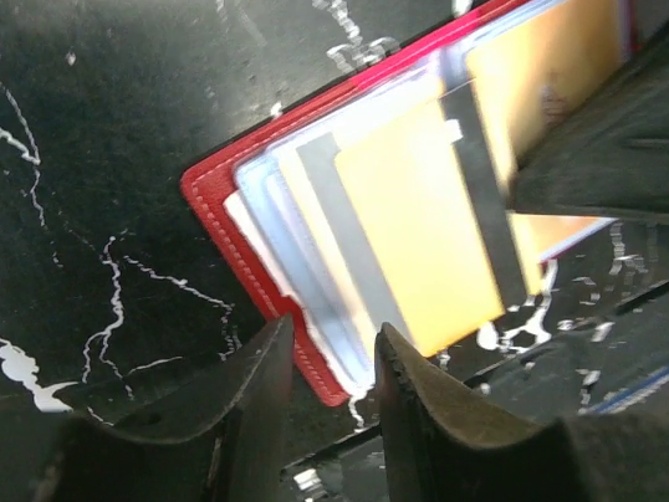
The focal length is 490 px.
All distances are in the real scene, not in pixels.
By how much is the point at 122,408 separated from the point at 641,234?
231 millimetres

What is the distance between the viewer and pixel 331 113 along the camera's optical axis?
0.143 meters

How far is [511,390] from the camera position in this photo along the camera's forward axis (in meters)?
0.239

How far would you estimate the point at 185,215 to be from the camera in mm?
141

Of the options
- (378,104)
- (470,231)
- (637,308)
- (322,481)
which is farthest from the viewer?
(637,308)

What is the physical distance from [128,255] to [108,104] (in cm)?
4.1

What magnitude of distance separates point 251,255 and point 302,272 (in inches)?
0.69

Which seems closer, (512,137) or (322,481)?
(512,137)

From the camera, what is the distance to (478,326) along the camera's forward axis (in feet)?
0.650

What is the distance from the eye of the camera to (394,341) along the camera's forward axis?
0.121 metres

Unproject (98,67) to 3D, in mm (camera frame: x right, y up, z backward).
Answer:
(-57, 44, -119)

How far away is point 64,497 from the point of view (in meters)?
0.036

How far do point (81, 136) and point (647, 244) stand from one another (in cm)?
24.0

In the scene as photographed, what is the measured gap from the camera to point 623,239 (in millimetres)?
222

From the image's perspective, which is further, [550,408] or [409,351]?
[550,408]

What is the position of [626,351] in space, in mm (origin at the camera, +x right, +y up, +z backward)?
(161, -55, -264)

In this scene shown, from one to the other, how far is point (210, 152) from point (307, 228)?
0.120 ft

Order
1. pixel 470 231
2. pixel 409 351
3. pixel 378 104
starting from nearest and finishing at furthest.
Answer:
pixel 409 351, pixel 378 104, pixel 470 231

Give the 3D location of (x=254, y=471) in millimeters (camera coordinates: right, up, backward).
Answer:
(-15, -42, -91)

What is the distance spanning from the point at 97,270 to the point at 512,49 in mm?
142

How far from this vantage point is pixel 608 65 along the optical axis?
16.8 centimetres

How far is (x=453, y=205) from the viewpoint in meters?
0.165
